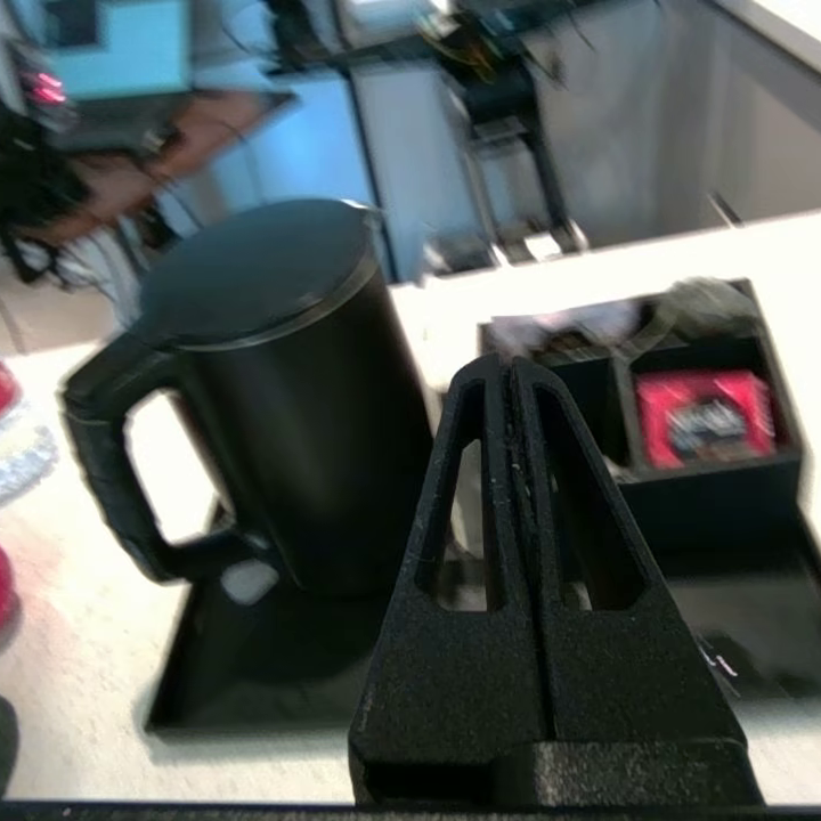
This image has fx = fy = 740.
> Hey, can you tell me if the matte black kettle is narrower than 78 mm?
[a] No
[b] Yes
a
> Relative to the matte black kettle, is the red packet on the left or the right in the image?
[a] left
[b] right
b
